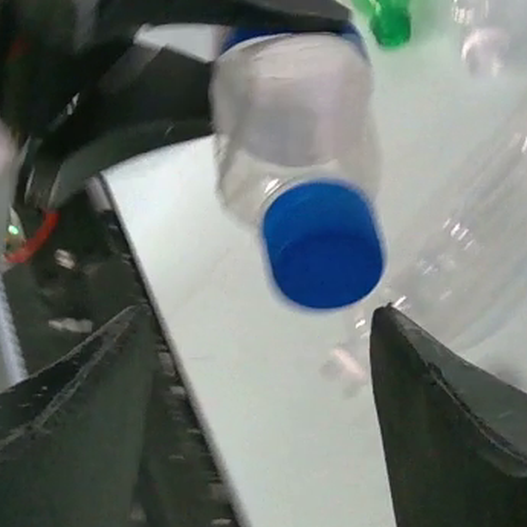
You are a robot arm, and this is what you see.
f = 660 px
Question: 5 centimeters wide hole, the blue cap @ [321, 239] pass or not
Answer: Yes

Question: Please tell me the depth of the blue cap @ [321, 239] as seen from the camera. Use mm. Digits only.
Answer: 155

